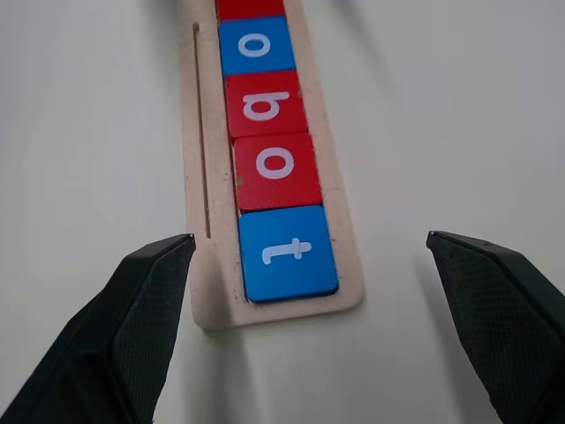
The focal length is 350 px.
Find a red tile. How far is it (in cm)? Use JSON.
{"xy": [275, 165], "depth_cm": 12.9}
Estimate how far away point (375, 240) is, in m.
0.127
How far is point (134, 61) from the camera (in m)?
0.156
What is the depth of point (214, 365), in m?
0.112
